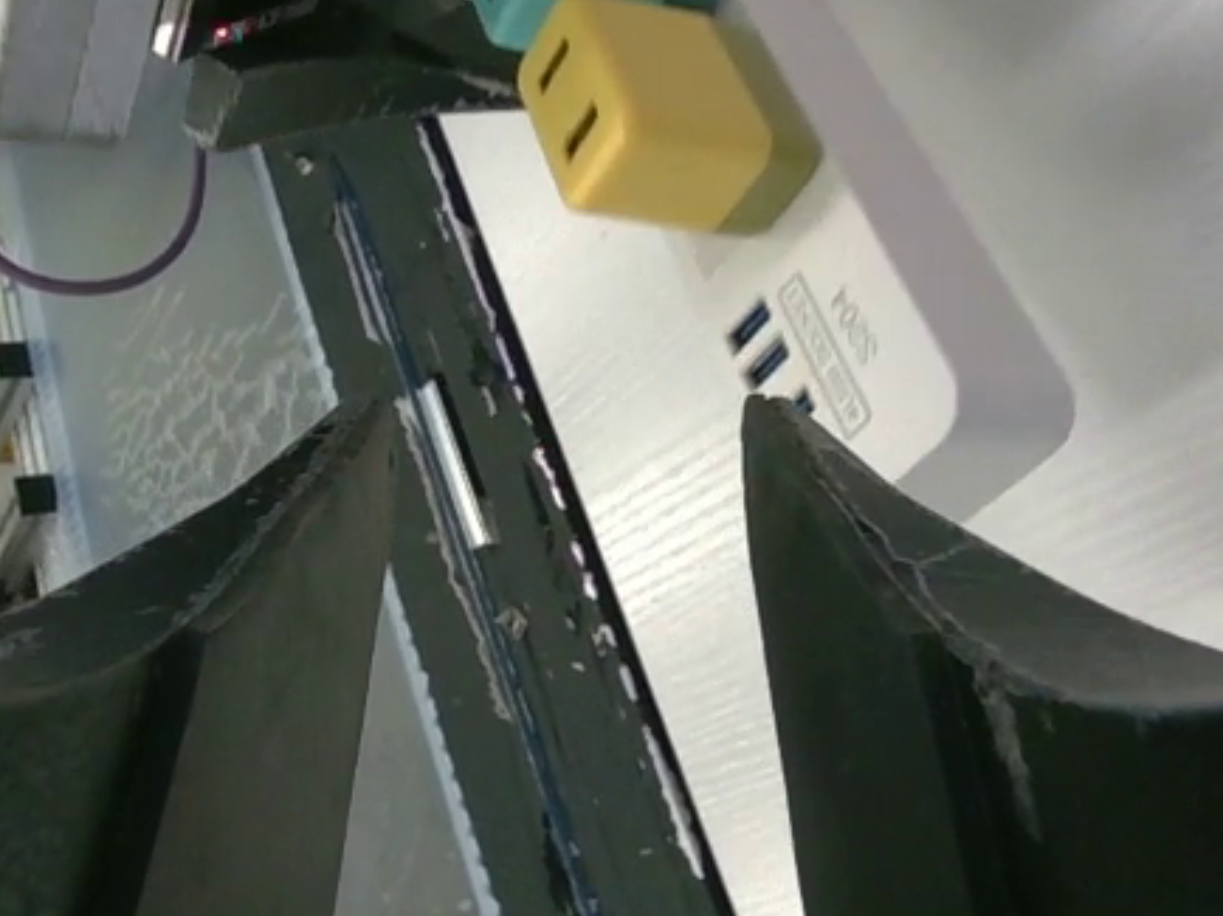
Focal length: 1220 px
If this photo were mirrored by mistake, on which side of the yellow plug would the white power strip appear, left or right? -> left
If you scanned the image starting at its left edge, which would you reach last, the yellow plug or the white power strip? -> the white power strip
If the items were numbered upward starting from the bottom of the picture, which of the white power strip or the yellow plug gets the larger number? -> the yellow plug
